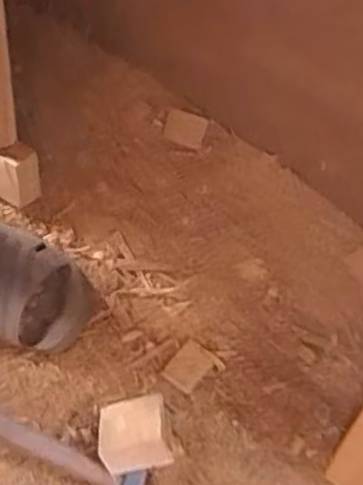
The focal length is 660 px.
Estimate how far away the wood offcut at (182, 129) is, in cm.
76.1
